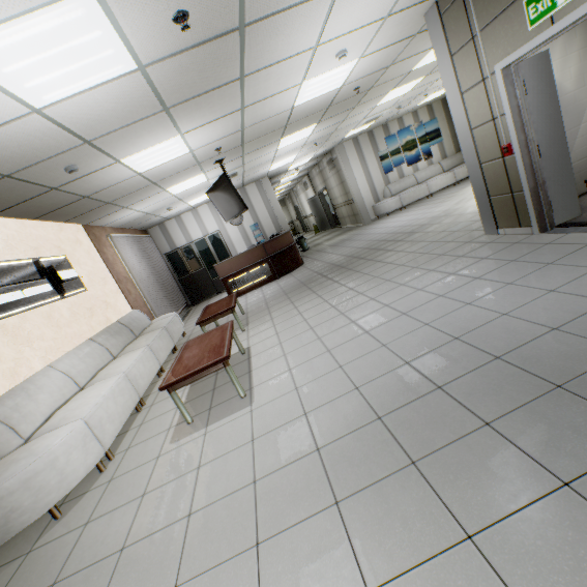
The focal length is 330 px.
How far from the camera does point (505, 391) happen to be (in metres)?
2.09

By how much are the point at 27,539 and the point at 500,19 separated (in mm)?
7021

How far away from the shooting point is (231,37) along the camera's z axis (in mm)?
3284

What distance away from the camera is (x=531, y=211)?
14.4 ft

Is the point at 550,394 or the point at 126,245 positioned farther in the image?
the point at 126,245

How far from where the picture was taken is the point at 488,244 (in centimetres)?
493

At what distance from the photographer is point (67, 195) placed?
17.9 feet

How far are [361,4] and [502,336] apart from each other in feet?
12.5

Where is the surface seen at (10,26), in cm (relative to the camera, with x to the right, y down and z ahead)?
(-175, -165, 216)

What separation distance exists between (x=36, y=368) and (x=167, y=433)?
2.19 m

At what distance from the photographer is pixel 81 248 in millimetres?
7118

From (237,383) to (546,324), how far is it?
2.89m

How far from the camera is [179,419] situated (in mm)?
3808

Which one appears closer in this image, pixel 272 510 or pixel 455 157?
pixel 272 510

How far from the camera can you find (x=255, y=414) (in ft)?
10.4

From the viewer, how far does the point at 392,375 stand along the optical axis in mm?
2807

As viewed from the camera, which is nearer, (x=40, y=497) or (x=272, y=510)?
(x=272, y=510)

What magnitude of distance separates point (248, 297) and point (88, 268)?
394cm

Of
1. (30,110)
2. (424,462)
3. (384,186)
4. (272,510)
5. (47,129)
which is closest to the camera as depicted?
(424,462)

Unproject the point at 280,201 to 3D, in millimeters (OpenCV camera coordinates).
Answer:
(-1189, -8386, 30793)

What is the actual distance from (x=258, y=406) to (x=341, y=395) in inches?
36.6

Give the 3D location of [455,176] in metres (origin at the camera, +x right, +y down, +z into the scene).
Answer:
(6.43, -4.62, 13.21)

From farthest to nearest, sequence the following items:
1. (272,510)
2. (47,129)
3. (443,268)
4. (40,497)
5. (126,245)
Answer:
(126,245) > (443,268) > (47,129) > (40,497) > (272,510)
